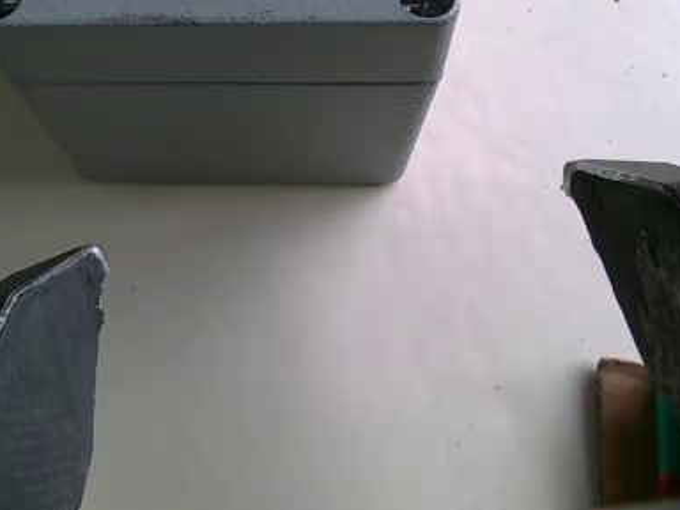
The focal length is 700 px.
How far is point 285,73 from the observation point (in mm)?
105

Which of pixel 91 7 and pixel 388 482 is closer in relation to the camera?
pixel 91 7

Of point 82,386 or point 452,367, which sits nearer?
point 82,386

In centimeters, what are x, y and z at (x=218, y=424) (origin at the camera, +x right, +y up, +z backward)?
(-2.2, -3.1, -12.7)

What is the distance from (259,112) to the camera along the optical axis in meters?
0.116

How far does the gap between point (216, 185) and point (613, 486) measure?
9.4 cm

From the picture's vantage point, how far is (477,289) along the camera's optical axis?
0.470 ft

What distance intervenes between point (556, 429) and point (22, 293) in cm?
10.1

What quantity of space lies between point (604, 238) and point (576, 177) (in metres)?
0.011

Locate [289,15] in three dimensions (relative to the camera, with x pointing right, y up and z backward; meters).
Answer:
(-0.007, 0.033, -0.093)

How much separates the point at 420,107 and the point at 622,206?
3.9 cm

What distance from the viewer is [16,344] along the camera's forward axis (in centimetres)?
7.3

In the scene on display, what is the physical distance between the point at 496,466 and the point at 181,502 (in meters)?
0.058

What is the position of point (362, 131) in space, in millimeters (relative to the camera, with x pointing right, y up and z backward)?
(4, 22, -124)

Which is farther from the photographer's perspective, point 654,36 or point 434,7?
point 654,36

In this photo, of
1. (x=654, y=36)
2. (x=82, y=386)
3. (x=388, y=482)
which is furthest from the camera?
(x=654, y=36)

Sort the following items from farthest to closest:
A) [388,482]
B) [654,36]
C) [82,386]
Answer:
[654,36] > [388,482] > [82,386]

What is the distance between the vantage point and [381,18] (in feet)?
0.309

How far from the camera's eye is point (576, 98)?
0.524 feet

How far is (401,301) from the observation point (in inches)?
5.53

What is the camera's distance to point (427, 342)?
0.138 metres

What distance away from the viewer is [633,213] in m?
0.088
